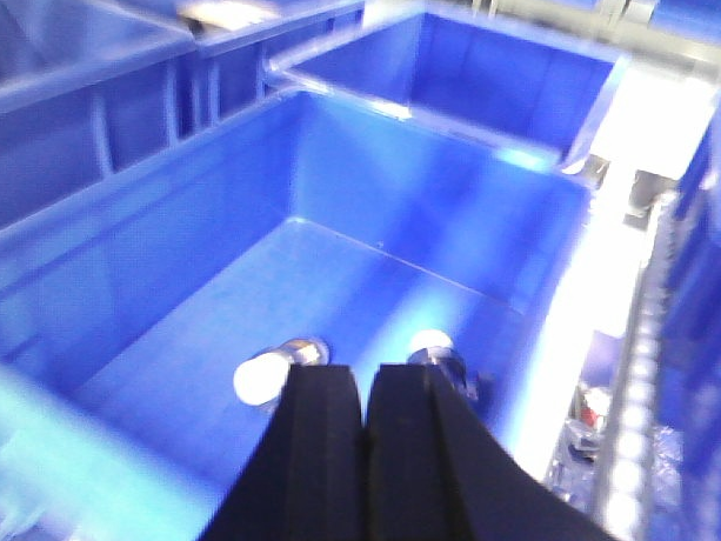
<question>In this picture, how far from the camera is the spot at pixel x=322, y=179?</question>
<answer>64.1 cm.</answer>
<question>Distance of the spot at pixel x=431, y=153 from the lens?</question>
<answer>56.7 cm.</answer>
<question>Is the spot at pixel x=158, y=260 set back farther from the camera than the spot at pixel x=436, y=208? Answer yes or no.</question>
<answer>No.</answer>
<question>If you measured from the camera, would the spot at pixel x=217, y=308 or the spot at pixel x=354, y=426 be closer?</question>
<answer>The spot at pixel x=354, y=426.</answer>
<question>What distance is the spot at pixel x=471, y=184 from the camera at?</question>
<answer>56.3 cm.</answer>
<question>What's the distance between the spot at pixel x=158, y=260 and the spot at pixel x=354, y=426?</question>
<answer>41.6 cm.</answer>
